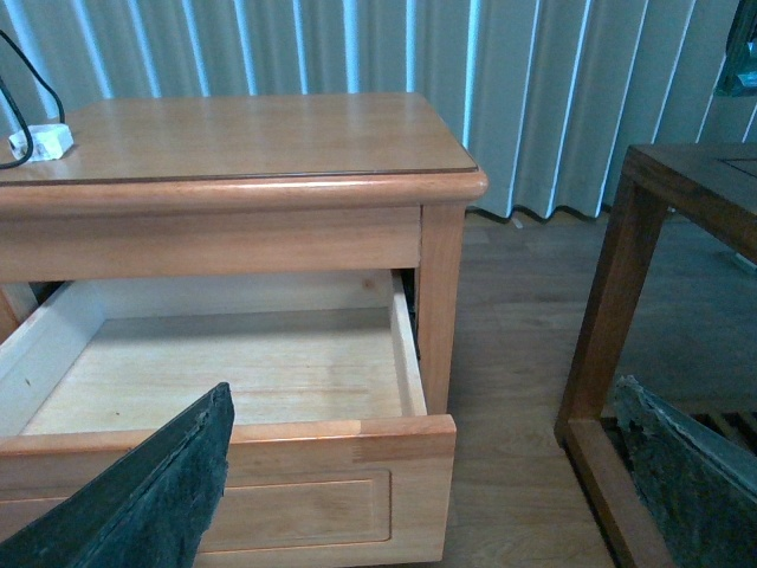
Question: Compute the lateral displacement of the drawer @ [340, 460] from the center of the fingertips. Answer in centimeters. Format: JSON Use signs: + is right.
Answer: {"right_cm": -3.2}

Question: How much reach is still needed along the approach axis to get level with the drawer? Answer in centimeters. Format: JSON
Answer: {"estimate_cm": 11.7}

